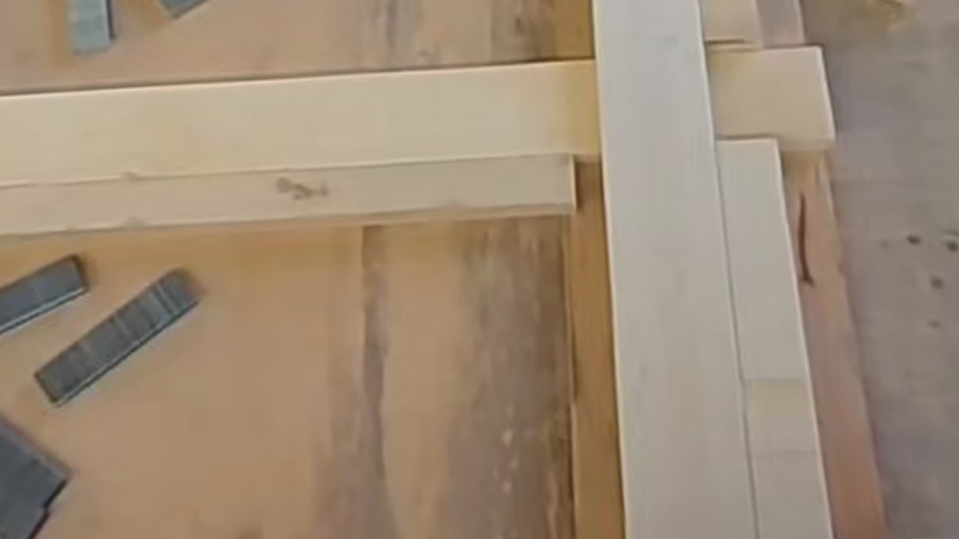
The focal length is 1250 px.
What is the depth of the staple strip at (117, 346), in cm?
78.9
